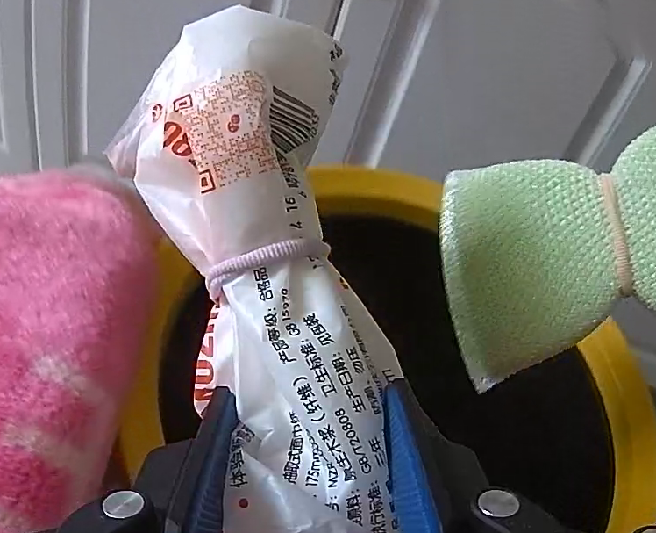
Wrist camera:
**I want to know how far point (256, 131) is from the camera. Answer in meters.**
Its depth is about 0.113 meters.

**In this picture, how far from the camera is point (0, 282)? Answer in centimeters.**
I'd estimate 14.7 centimeters.

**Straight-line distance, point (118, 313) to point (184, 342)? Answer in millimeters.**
My estimate is 71 millimeters.

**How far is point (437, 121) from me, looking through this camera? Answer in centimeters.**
59.9 centimeters or so.

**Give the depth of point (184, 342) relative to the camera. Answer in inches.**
It's 9.0 inches away.

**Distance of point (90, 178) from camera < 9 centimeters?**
No

